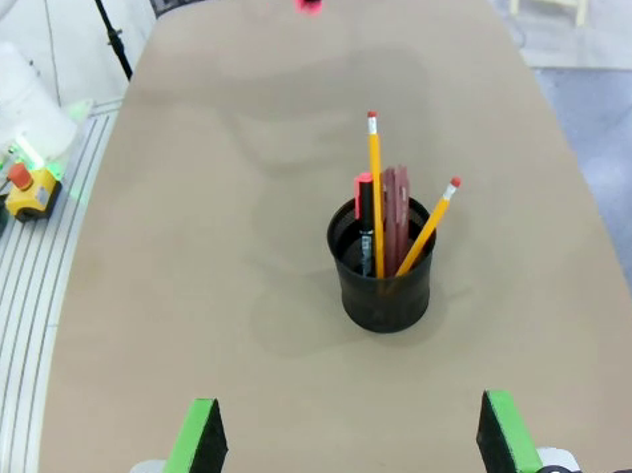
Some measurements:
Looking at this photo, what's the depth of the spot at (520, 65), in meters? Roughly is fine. I'd estimate 0.62 meters.
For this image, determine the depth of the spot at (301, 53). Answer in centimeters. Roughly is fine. Maybe 69 centimeters.
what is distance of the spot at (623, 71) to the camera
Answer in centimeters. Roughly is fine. Close to 196 centimeters.
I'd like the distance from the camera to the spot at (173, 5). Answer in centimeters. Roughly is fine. 269 centimeters from the camera.
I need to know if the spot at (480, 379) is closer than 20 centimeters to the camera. nope
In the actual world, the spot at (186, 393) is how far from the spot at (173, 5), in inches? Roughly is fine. About 113 inches.
